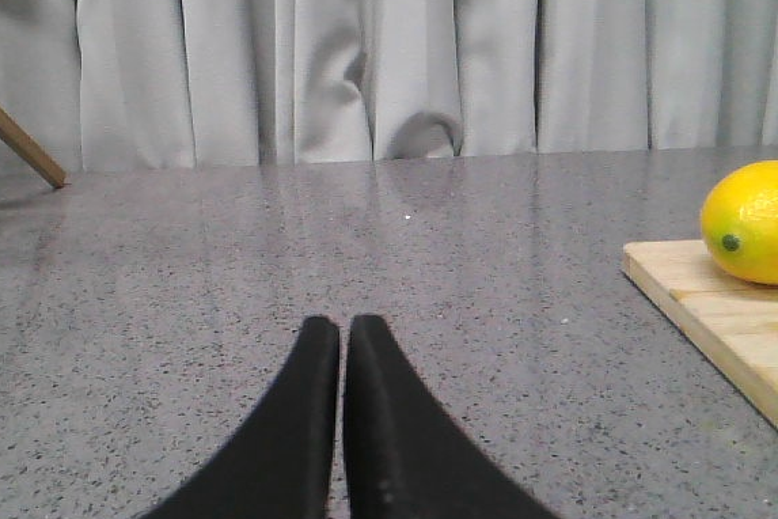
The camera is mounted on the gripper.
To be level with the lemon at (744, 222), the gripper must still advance 199 mm.
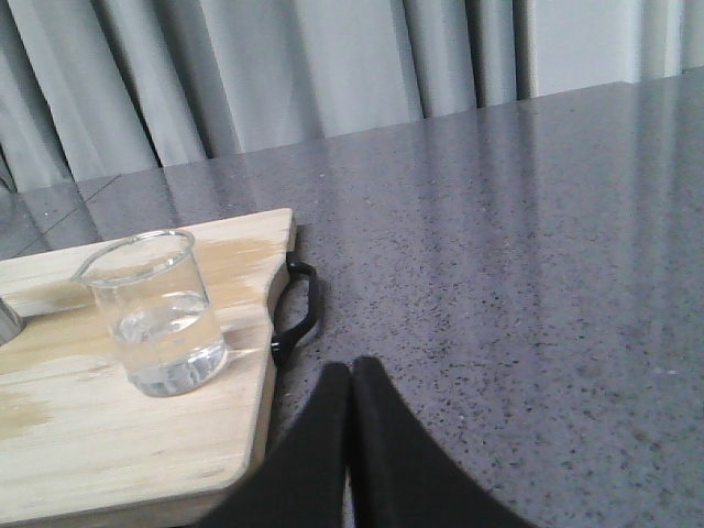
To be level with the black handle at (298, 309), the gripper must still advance 188 mm.
